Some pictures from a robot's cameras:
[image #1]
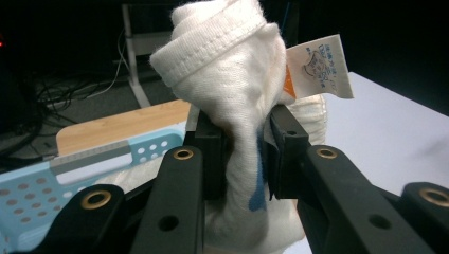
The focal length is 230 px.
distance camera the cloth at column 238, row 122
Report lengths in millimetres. 82 mm
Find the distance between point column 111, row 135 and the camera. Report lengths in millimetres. 425 mm
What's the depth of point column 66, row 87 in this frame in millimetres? 1707 mm
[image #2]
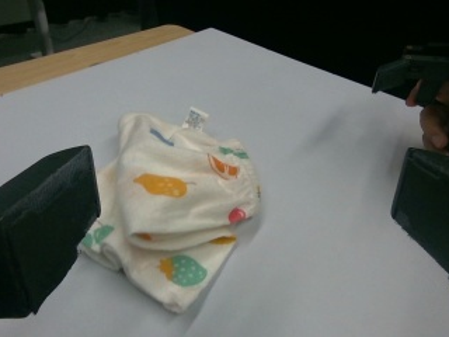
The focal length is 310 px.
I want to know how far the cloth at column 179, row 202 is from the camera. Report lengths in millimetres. 197 mm
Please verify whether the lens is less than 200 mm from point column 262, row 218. No
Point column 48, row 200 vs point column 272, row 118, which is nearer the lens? Point column 48, row 200
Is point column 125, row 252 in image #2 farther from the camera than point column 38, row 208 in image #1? No
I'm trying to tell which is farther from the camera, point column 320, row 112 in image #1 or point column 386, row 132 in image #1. Point column 386, row 132 in image #1
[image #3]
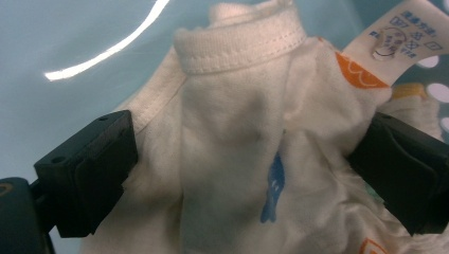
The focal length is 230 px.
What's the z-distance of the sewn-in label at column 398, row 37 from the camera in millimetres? 68 mm
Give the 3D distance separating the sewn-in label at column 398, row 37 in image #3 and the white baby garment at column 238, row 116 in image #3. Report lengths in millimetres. 53 mm
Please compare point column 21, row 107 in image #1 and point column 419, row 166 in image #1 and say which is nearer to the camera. Point column 419, row 166 in image #1
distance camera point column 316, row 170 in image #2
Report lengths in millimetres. 319 mm
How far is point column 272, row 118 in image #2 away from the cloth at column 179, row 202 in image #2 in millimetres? 222 mm
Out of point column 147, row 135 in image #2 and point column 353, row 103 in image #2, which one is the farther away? Point column 353, row 103 in image #2
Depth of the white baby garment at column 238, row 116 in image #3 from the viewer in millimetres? 74 mm
